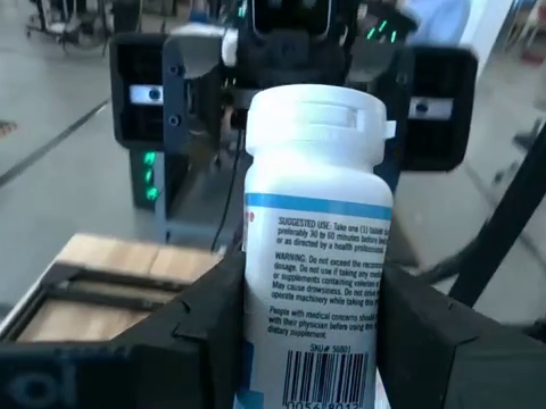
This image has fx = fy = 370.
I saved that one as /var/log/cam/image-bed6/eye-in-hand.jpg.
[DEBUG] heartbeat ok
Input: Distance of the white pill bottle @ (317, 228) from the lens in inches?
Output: About 3.4 inches.
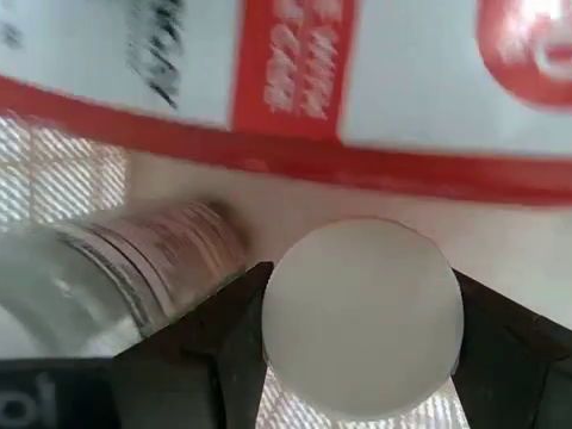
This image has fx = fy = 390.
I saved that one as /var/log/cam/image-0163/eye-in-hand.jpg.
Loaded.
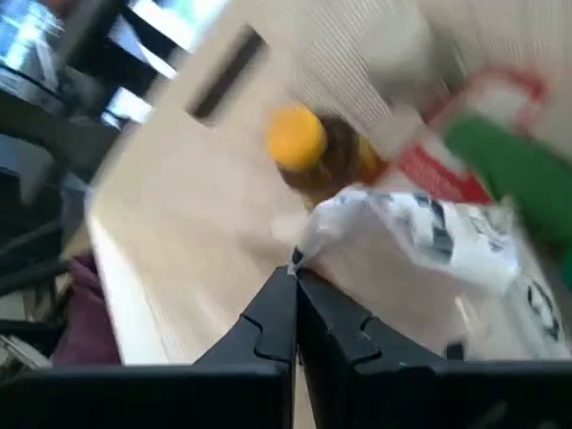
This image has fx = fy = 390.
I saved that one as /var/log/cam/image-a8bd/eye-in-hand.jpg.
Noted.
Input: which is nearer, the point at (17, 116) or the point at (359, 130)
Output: The point at (359, 130).
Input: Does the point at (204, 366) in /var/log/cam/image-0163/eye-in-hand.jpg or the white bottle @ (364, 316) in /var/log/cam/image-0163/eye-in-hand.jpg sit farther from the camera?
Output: The white bottle @ (364, 316) in /var/log/cam/image-0163/eye-in-hand.jpg.
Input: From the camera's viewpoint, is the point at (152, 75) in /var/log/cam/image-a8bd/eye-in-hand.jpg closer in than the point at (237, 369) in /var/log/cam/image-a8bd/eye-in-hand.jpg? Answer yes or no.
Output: No.
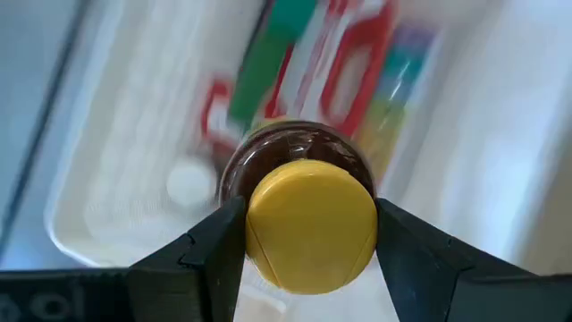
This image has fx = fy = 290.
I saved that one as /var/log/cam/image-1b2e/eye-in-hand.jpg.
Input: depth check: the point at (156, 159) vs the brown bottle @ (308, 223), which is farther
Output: The point at (156, 159).
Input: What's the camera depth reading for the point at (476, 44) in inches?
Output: About 14.5 inches.
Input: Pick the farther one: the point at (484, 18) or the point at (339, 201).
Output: The point at (484, 18).
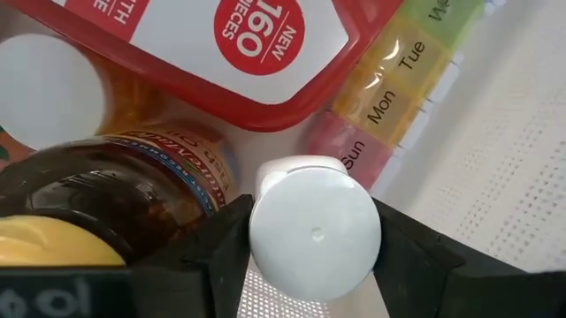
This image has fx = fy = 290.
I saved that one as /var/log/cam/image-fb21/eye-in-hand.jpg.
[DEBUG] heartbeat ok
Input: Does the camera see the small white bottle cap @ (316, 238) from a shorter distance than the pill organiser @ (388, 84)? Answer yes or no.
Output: Yes.
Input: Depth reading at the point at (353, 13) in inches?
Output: About 3.9 inches.
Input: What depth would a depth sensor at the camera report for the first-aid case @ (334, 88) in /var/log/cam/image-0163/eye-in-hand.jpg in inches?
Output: About 2.7 inches.
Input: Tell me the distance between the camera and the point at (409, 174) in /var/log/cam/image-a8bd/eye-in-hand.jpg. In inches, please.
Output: About 11.4 inches.
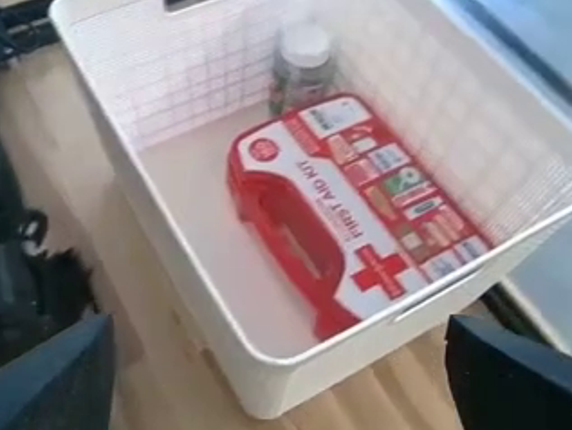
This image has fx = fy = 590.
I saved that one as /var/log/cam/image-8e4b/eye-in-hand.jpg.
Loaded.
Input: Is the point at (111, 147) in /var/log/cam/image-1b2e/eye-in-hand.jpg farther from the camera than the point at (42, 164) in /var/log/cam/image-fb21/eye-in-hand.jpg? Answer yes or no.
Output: Yes.
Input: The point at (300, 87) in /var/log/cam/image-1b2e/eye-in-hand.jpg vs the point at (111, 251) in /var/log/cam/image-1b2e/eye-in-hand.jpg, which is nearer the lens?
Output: The point at (111, 251) in /var/log/cam/image-1b2e/eye-in-hand.jpg.
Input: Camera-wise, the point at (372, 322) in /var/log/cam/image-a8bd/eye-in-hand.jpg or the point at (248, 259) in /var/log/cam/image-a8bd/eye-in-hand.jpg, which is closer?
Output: The point at (372, 322) in /var/log/cam/image-a8bd/eye-in-hand.jpg.
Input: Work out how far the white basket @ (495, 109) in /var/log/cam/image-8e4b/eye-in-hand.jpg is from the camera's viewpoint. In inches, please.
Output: About 19.9 inches.
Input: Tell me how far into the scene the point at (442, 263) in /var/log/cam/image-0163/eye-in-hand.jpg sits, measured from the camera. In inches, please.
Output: About 3.2 inches.
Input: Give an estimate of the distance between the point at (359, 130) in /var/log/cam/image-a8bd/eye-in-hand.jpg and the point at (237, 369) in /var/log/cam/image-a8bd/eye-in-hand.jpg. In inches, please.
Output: About 13.6 inches.
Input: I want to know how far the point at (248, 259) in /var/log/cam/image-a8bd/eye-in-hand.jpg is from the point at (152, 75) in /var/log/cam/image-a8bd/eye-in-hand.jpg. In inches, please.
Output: About 24.2 inches.
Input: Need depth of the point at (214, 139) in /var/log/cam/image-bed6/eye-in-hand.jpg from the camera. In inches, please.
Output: About 7.2 inches.
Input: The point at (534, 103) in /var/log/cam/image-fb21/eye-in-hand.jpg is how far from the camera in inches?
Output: About 5.8 inches.
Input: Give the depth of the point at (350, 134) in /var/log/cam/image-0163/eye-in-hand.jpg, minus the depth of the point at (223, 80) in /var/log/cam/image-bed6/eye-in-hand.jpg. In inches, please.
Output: -5.0 inches.
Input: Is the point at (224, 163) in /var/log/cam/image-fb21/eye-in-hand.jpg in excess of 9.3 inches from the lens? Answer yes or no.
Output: No.
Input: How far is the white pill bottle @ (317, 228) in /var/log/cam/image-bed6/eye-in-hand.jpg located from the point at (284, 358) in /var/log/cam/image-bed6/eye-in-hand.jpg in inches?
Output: About 1.2 inches.
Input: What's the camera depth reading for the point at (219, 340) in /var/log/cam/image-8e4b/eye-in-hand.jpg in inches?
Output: About 17.4 inches.
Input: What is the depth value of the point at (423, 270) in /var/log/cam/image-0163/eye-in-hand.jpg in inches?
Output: About 3.2 inches.
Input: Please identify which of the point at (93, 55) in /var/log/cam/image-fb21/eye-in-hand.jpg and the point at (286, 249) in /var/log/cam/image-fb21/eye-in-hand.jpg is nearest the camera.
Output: The point at (286, 249) in /var/log/cam/image-fb21/eye-in-hand.jpg.
